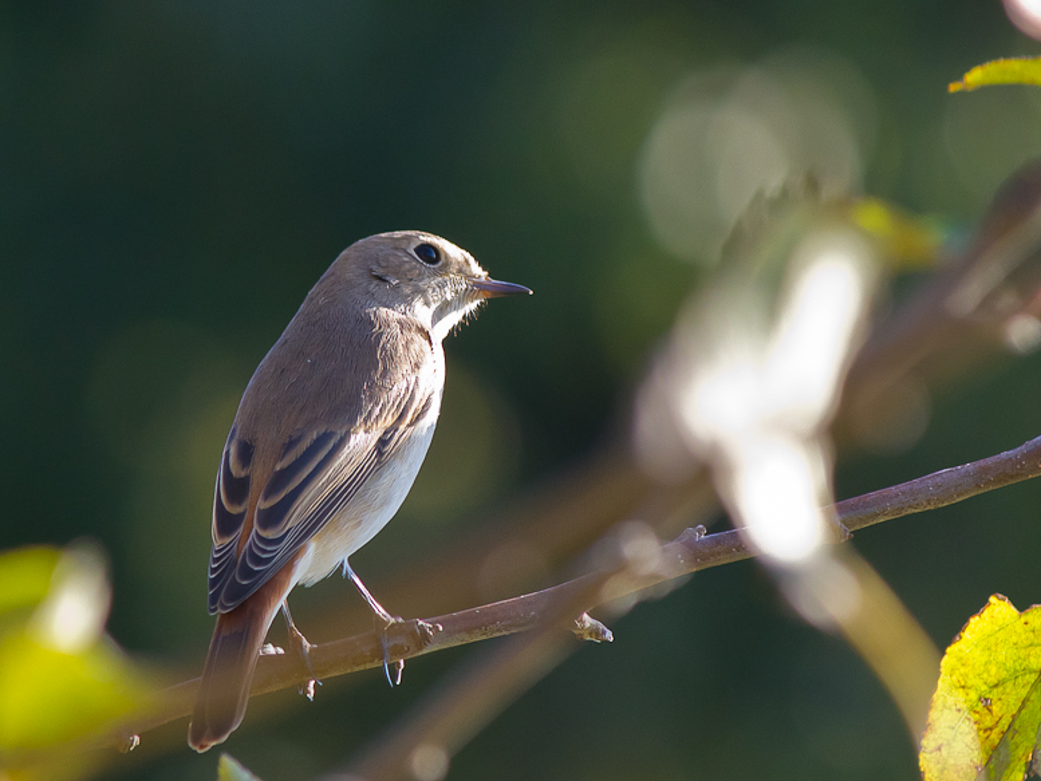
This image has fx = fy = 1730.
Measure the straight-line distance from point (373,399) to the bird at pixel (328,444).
17 millimeters
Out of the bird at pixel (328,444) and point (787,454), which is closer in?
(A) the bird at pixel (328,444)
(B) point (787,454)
(B)
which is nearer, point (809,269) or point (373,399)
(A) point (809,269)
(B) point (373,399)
(A)
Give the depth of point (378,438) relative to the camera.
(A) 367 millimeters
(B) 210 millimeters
(A)
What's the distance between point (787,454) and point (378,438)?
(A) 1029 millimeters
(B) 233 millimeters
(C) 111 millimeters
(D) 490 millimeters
(B)
